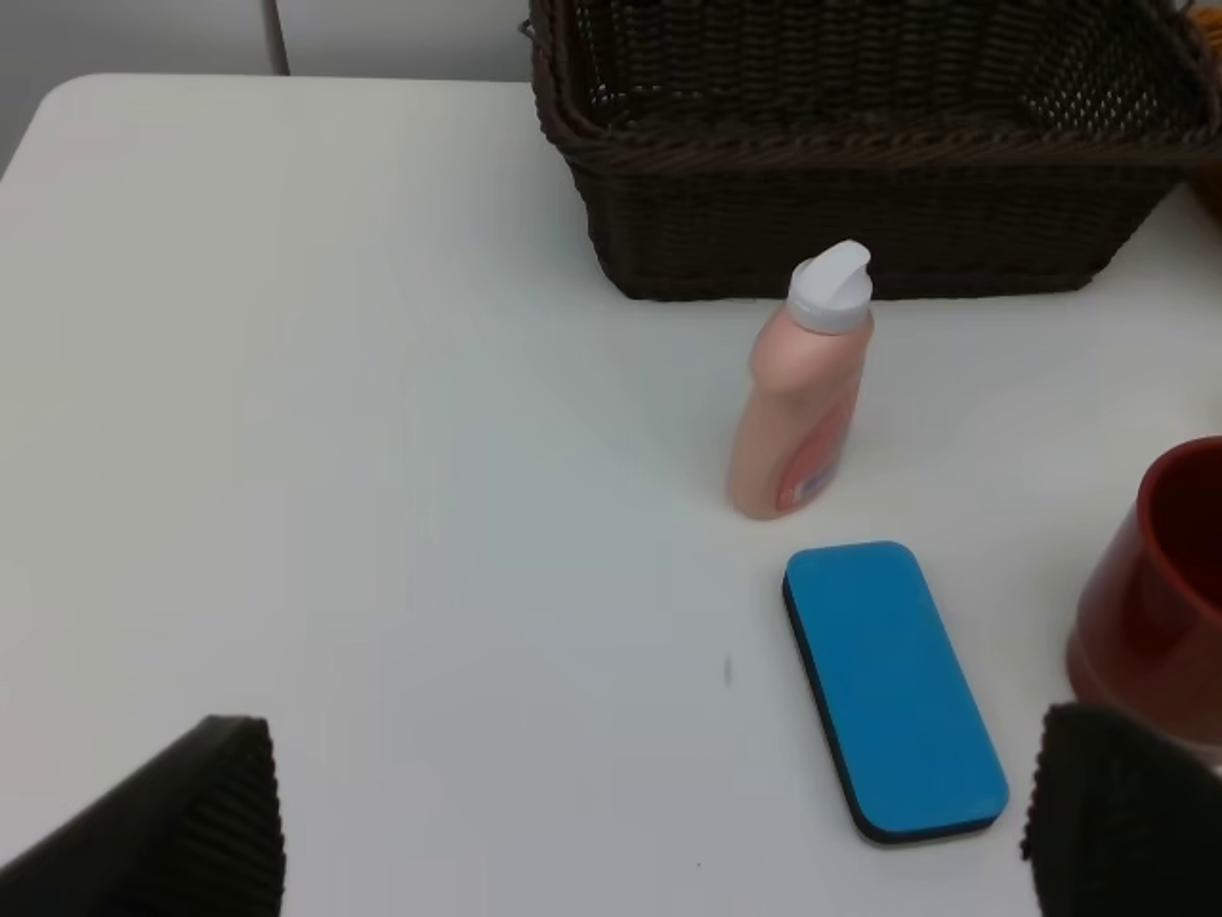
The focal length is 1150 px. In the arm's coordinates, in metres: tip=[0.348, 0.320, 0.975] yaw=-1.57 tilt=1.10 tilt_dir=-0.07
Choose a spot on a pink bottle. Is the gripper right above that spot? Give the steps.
Pink bottle: at (802, 392)
Spot straight below the gripper: below the image
Error right in the image ≈ 0.089 m
Error up in the image ≈ 0.227 m
Image right, in the arm's axes = (cos(yaw), sin(yaw)) = (cos(-1.57), sin(-1.57)) = (0.001, -1.000)
Image up, in the arm's axes = (-sin(yaw), cos(yaw)) = (1.000, 0.001)
Move = error right × image right + error up × image up = 0.089 × (0.001, -1.000) + 0.227 × (1.000, 0.001) = (0.227, -0.089) m
New position = tip + move = (0.348, 0.320) + (0.227, -0.089) = (0.575, 0.231) m
Length of the move = √(0.227² + (-0.089)²) = 0.244 m
Lined up (within 0.02 m)? 0.244 ≥ 0.02, so no
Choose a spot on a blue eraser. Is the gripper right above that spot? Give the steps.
Blue eraser: at (896, 690)
Spot straight below the gripper: below the image
Error right in the image ≈ 0.130 m
Error up in the image ≈ 0.144 m
Image right, in the arm's axes = (cos(yaw), sin(yaw)) = (cos(-1.57), sin(-1.57)) = (0.001, -1.000)
Image up, in the arm's axes = (-sin(yaw), cos(yaw)) = (1.000, 0.001)
Move = error right × image right + error up × image up = 0.130 × (0.001, -1.000) + 0.144 × (1.000, 0.001) = (0.144, -0.130) m
New position = tip + move = (0.348, 0.320) + (0.144, -0.130) = (0.492, 0.190) m
Length of the move = √(0.144² + (-0.130)²) = 0.194 m
Lined up (within 0.02 m)? 0.194 ≥ 0.02, so no
